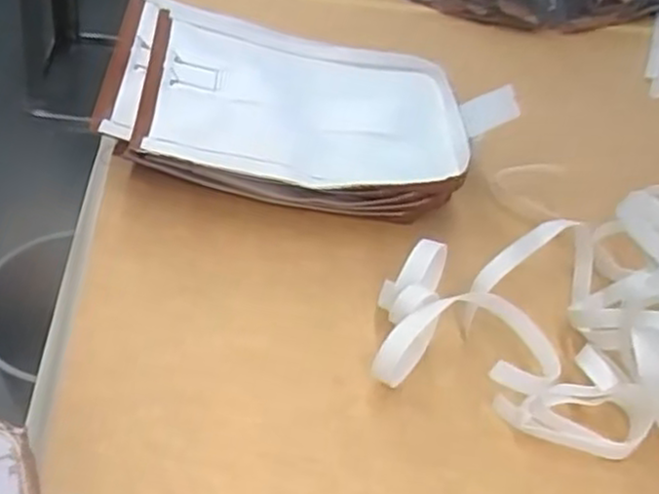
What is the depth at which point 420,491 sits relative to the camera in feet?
1.00

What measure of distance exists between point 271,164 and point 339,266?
6.4cm

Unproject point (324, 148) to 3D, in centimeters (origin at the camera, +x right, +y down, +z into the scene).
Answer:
(-0.3, -5.3, 39.8)

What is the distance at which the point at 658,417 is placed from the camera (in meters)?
0.33

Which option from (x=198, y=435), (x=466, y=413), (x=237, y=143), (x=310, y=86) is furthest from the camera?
(x=310, y=86)

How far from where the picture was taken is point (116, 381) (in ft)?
1.04

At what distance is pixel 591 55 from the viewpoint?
0.57 metres

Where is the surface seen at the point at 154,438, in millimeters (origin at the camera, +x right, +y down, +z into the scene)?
(-72, 79, 300)

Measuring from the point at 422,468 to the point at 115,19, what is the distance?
5.201 feet

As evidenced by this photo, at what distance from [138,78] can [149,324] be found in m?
0.14

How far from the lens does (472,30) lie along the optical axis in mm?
593

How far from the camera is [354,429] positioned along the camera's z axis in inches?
12.58

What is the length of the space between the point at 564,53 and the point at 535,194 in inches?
7.08

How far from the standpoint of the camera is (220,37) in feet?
1.45

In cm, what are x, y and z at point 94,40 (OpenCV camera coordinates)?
(-57.8, -50.7, 177.5)

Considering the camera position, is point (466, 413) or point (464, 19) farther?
point (464, 19)

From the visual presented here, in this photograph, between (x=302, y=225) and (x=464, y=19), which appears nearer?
(x=302, y=225)

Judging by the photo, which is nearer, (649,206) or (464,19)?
(649,206)

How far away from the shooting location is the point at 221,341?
0.34 metres

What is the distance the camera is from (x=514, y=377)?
0.31 metres

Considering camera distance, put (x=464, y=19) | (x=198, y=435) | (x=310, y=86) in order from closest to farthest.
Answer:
(x=198, y=435)
(x=310, y=86)
(x=464, y=19)

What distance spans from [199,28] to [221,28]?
0.01 meters

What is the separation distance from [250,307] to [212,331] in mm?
23
